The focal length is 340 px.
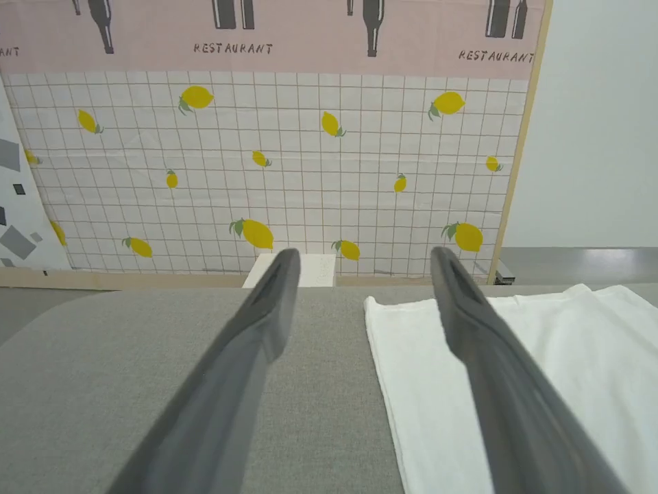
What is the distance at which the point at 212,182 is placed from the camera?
35.17 inches

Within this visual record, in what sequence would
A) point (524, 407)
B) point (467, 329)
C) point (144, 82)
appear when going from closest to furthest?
point (524, 407), point (467, 329), point (144, 82)

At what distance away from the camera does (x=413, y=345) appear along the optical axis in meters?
0.343

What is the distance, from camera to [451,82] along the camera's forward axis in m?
0.745

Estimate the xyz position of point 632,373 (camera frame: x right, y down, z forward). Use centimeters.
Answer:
(28.9, 12.2, 29.5)

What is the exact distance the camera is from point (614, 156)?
3.139 feet

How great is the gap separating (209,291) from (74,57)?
0.710 m

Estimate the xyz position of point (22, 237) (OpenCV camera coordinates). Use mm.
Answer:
(-897, -27, 1008)

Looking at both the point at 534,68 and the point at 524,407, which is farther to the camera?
the point at 534,68

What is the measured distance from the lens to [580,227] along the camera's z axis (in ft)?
3.520

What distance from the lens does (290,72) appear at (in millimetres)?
756

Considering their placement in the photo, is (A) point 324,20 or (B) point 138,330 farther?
(A) point 324,20

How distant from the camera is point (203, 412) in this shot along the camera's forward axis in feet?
0.211

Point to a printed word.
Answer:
(7,51)

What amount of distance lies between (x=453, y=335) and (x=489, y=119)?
2.766ft

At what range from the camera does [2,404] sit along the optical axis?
12.23 inches

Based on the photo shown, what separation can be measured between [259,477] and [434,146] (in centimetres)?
77.2
